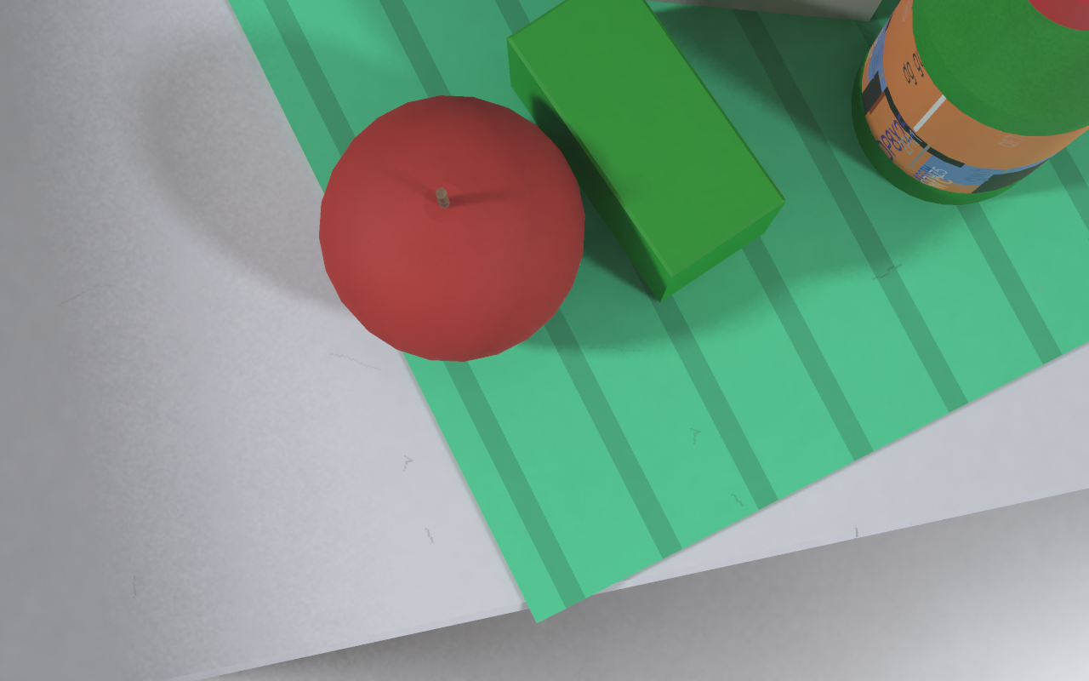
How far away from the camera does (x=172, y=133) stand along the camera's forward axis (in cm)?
42.4

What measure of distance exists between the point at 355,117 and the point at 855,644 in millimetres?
743

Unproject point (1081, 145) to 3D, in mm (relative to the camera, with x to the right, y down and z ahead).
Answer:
(146, -53, 420)

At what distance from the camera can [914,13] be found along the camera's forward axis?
34.9 centimetres

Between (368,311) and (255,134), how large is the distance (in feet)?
0.27

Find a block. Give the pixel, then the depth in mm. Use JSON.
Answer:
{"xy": [642, 138], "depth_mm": 378}

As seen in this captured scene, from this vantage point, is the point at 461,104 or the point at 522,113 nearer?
the point at 461,104

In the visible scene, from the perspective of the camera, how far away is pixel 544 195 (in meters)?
0.36

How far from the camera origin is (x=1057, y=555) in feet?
3.50

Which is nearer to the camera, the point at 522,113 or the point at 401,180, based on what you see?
the point at 401,180

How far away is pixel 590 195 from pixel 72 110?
14.5cm

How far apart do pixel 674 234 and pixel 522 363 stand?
63 mm

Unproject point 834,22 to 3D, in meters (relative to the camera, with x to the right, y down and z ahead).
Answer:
(0.080, -0.088, 0.425)

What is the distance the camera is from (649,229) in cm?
37.5

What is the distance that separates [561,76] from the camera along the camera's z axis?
1.246 ft

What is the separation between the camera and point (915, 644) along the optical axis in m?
1.06

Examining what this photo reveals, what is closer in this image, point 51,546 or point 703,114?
point 703,114

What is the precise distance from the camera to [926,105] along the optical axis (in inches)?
14.18
